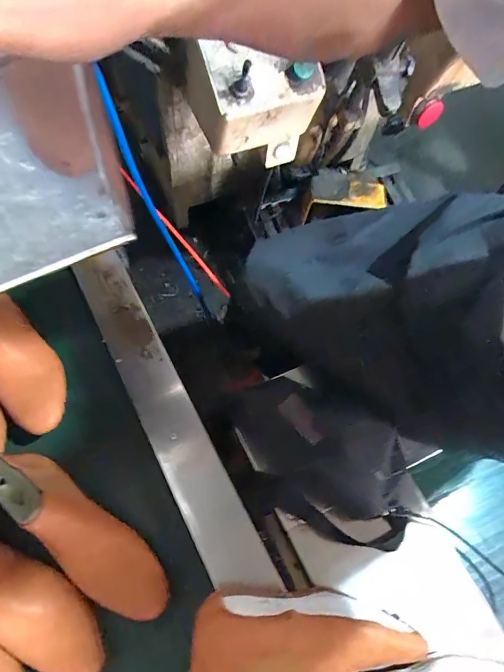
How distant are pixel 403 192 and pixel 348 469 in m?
1.403

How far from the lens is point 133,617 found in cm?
47.9

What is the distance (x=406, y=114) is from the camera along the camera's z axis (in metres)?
1.180

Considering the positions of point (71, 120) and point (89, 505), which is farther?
point (89, 505)

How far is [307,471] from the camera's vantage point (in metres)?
0.590

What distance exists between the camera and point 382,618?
0.487 metres

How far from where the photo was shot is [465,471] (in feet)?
2.088

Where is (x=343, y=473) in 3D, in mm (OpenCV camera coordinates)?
(132, 203, 579)

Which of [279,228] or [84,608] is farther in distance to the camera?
[279,228]

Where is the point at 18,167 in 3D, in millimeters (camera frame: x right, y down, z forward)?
(-129, -90, 234)

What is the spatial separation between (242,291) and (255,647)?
50.5 cm

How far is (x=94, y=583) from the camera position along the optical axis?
486 mm

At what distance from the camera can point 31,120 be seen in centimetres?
21.7

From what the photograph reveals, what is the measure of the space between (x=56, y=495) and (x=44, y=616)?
0.147 metres

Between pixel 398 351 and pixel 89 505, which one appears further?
pixel 398 351

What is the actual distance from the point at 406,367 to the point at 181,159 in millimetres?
1119

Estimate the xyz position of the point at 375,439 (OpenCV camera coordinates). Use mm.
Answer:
(178, 155, 589)

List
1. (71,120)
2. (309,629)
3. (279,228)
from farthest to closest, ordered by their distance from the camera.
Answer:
(279,228), (309,629), (71,120)

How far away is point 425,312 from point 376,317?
6.4cm

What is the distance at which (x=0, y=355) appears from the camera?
58.4 centimetres

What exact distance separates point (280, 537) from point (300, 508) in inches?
1.96

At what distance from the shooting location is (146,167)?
141.2cm

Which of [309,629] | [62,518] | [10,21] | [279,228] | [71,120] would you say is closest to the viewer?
[10,21]
